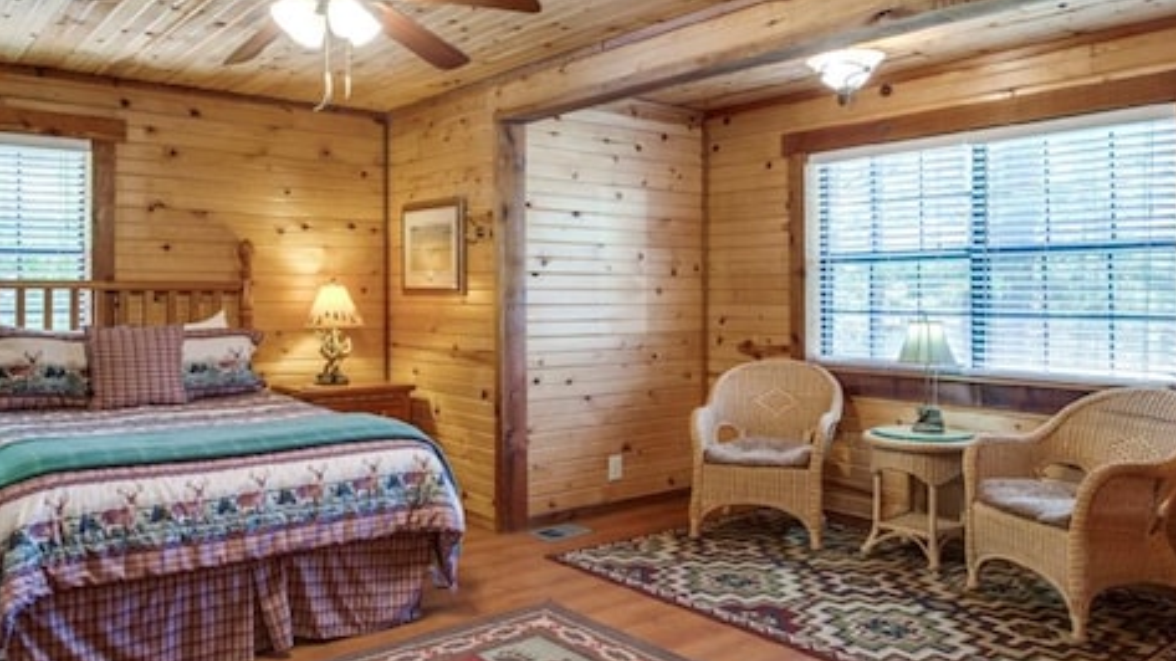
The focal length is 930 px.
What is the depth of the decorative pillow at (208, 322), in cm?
492.6
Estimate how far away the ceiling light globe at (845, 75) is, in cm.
393.4
